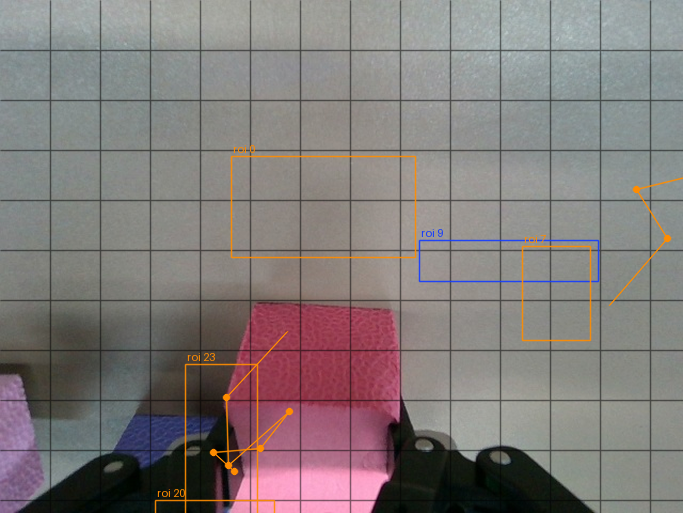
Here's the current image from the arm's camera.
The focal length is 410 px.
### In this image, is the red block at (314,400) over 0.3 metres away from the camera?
No

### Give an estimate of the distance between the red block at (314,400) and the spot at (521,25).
Roughly 0.135 metres

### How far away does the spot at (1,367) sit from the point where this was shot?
Roughly 0.192 metres

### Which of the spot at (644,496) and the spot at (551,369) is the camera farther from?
The spot at (644,496)

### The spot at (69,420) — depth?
Roughly 0.206 metres

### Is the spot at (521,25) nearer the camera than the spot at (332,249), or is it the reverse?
The spot at (521,25)

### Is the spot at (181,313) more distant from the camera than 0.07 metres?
Yes

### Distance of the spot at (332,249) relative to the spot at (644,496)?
Roughly 0.227 metres

